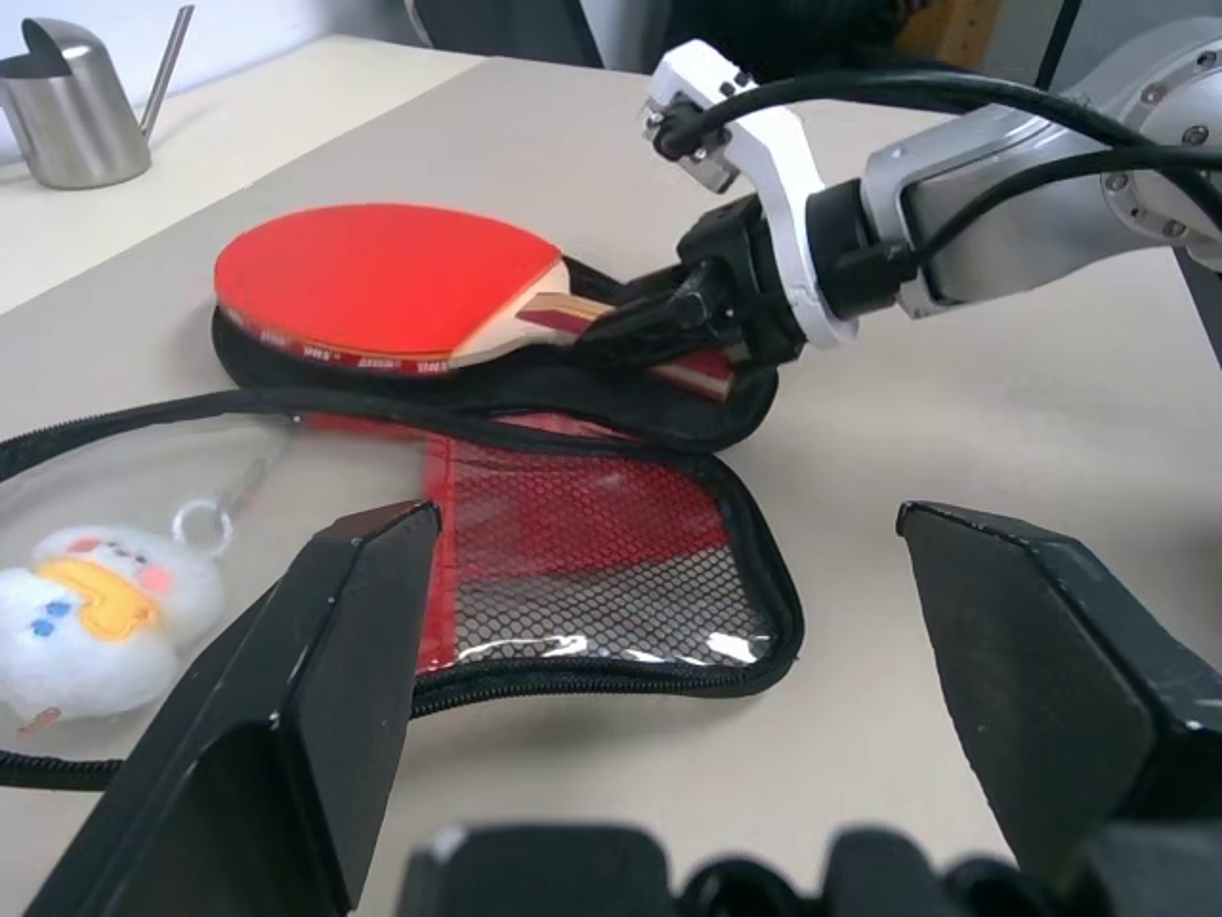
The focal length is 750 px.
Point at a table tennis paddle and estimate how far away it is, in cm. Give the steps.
Position in the image: (451, 319)
Opposite edges: (216, 290), (568, 290)
Size in pixels = 568 - 216 = 352 px
Real size ≈ 16.3 cm
Distance = focal length · real size / size in pixels = 750 · 16.3 / 352 = 34.7 cm
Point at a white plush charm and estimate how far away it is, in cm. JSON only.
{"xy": [104, 610], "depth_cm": 20.4}
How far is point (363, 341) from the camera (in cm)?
32.0
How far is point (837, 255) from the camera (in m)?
0.25
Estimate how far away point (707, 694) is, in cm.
21.6
